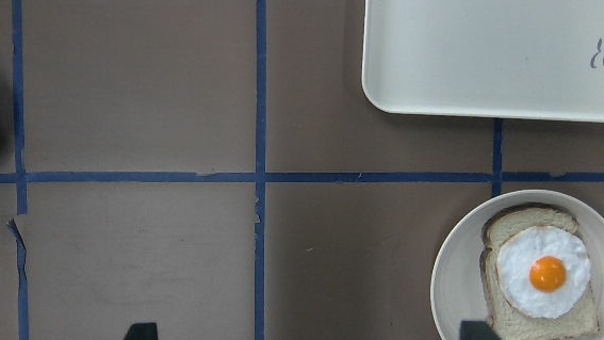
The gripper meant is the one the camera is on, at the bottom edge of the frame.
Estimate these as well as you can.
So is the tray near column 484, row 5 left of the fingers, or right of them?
I'd say right.

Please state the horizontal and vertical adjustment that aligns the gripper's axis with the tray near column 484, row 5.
It's 20.1 centimeters to the right and 16.9 centimeters up in the gripper's frame.

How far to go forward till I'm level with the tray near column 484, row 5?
Still 35.1 centimeters.

